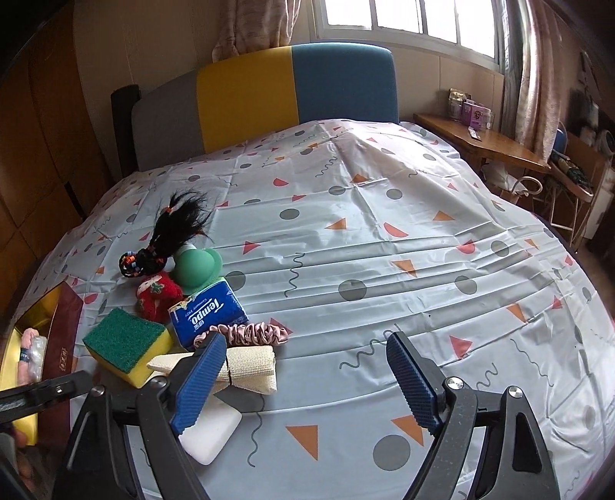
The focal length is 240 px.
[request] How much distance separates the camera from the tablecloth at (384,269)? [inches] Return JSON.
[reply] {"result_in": 10.4}
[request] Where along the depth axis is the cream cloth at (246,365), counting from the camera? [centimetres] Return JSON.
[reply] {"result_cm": 16.3}
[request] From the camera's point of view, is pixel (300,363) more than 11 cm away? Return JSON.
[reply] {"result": true}
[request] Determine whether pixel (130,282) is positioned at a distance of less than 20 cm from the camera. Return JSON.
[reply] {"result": false}
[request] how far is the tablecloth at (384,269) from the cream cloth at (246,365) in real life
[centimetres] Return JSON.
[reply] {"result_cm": 18.4}
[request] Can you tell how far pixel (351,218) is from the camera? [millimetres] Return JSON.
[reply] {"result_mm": 334}
